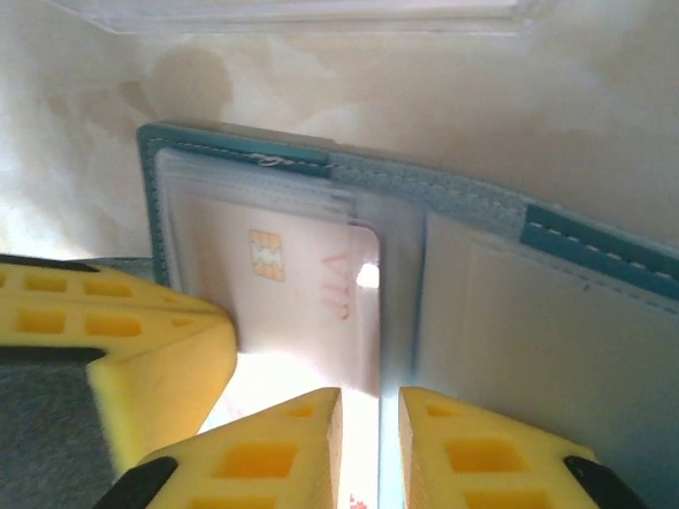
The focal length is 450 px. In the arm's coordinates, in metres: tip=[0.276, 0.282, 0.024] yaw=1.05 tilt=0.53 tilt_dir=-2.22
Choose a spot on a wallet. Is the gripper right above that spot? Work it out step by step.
Wallet: pixel (369, 273)
Spot straight below the gripper: (382, 395)
Error right in the image ≈ -0.003 m
Error up in the image ≈ 0.028 m
Image right, in the arm's axes = (cos(yaw), sin(yaw)) = (cos(1.05), sin(1.05)) = (0.498, 0.867)
Image up, in the arm's axes = (-sin(yaw), cos(yaw)) = (-0.867, 0.498)
Move = error right × image right + error up × image up = -0.003 × (0.498, 0.867) + 0.028 × (-0.867, 0.498) = (-0.026, 0.011) m
Goal = tip + move = (0.276, 0.282) + (-0.026, 0.011) = (0.250, 0.293) m
Distance to move = √((-0.026)² + 0.011²) = 0.028 m
Lined up (within 0.02 m)? 0.028 ≥ 0.02, so no
